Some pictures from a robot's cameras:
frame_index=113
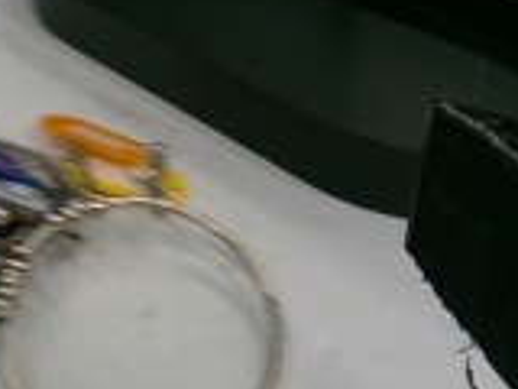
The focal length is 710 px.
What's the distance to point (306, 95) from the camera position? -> around 0.316 meters
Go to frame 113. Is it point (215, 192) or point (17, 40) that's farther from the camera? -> point (17, 40)
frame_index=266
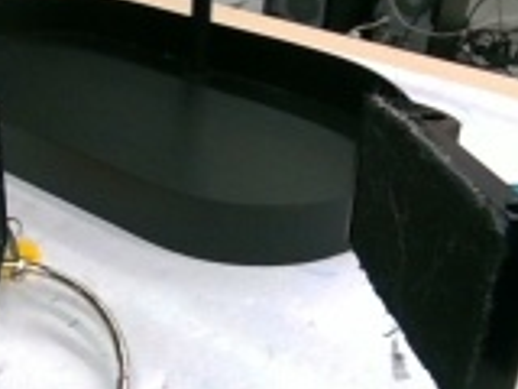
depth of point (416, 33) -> around 1.730 meters
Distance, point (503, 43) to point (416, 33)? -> around 0.398 meters
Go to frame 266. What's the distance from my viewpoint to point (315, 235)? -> around 0.280 meters
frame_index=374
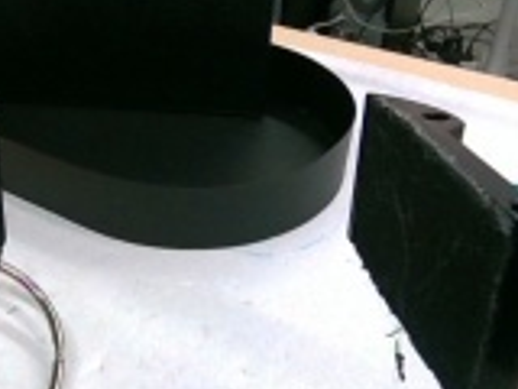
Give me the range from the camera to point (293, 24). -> around 1.684 meters
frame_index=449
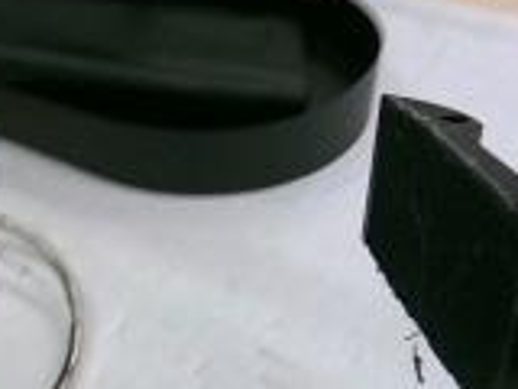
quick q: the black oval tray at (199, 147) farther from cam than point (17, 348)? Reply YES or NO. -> YES
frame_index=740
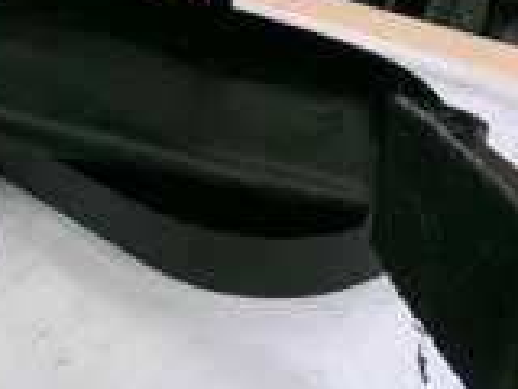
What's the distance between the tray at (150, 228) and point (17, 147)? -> around 0.069 meters
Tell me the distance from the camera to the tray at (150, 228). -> around 0.256 meters
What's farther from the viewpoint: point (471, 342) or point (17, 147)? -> point (17, 147)
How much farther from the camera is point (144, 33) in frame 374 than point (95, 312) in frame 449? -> 0.128 meters
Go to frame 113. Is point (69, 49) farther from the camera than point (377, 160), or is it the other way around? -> point (69, 49)
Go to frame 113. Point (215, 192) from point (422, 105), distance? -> around 0.109 meters
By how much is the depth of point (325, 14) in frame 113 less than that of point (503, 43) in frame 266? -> 1.641 meters
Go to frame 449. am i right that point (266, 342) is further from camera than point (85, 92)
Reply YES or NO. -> NO
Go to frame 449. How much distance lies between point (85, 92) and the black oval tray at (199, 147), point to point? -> around 0.053 meters
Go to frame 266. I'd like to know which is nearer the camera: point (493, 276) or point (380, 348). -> point (493, 276)
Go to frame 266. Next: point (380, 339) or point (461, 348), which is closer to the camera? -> point (461, 348)
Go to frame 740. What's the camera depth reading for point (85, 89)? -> around 0.368 meters
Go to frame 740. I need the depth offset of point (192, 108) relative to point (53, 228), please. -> around 0.073 meters
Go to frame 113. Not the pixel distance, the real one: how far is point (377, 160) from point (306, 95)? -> around 0.075 meters
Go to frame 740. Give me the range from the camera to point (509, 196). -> around 0.085 meters
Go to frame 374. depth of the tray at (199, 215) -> around 0.272 meters
